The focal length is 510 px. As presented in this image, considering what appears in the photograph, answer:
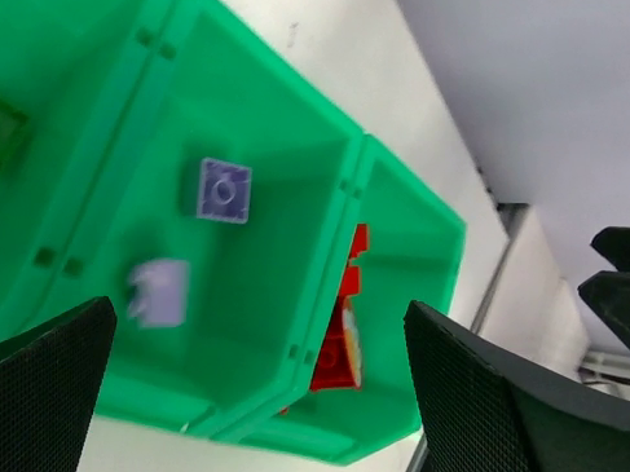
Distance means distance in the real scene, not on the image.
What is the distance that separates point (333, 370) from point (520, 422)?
22.6 cm

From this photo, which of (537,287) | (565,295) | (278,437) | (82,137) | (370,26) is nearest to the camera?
(82,137)

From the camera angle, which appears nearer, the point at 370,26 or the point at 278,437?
the point at 278,437

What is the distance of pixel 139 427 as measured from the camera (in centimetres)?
26.3

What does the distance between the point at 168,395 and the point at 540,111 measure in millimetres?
418

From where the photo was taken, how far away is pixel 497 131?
519mm

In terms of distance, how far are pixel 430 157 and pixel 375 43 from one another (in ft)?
0.369

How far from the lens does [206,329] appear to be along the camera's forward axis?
0.908ft

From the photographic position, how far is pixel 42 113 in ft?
0.715

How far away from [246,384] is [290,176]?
4.60 inches

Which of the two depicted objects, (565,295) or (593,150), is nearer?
(593,150)

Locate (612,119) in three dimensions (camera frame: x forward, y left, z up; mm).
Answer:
(457, -257, 101)

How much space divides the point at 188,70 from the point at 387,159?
0.114 metres

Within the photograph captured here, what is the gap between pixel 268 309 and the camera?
255 millimetres

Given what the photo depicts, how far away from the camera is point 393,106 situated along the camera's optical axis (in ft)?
1.379

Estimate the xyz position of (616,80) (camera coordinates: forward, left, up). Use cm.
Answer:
(42.9, -24.4, 12.6)

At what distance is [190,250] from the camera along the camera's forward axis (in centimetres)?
28.2

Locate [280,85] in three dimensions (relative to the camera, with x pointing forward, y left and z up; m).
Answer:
(0.229, 0.016, 0.068)

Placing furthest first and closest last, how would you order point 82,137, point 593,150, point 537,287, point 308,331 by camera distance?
point 537,287
point 593,150
point 308,331
point 82,137

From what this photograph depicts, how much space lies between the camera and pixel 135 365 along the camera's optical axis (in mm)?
241

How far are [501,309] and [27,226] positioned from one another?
1.596ft

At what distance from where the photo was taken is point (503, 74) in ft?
1.536

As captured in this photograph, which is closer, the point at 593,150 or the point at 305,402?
the point at 305,402
